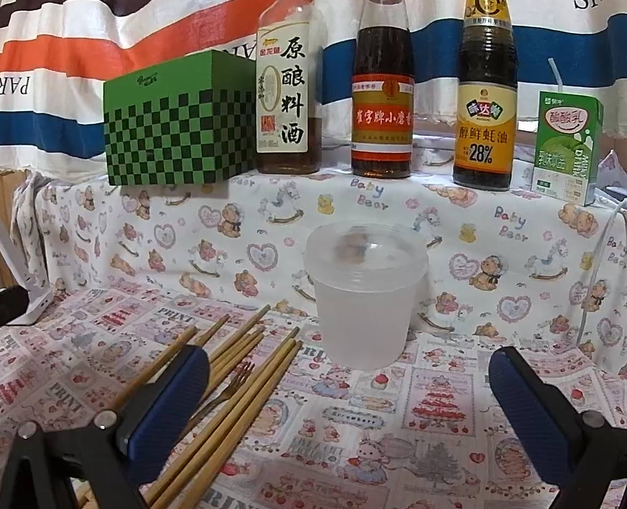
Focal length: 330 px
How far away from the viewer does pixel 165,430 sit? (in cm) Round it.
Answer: 7
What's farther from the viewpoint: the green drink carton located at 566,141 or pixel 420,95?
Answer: pixel 420,95
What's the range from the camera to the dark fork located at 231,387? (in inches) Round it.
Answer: 10
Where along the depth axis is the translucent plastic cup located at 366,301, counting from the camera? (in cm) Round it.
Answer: 22
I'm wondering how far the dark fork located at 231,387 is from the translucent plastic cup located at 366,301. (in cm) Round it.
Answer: 13
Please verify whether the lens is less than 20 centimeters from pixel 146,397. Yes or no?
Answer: Yes
